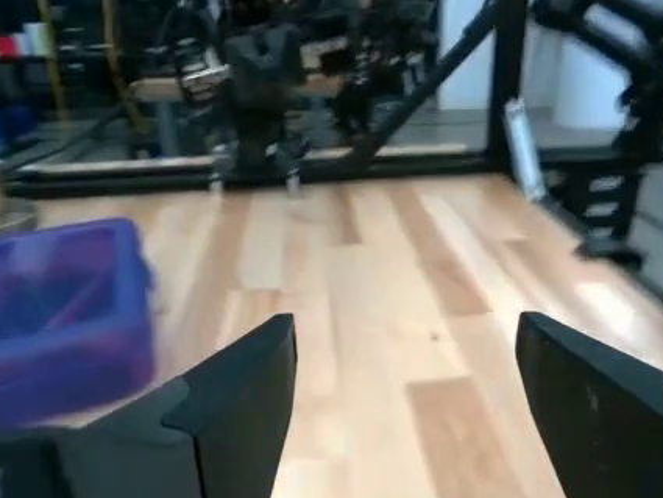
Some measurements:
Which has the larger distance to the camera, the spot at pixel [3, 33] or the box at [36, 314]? The spot at pixel [3, 33].
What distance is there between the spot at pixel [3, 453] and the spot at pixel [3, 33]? ~3.72 m.
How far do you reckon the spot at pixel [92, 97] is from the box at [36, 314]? ~3.17 m.
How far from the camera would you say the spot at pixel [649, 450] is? ~0.06 m.
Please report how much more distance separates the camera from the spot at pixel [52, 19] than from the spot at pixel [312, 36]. ~2.47 m.
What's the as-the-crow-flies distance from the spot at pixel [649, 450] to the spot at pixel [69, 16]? ~3.59 m.
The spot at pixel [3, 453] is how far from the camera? ~0.04 m.
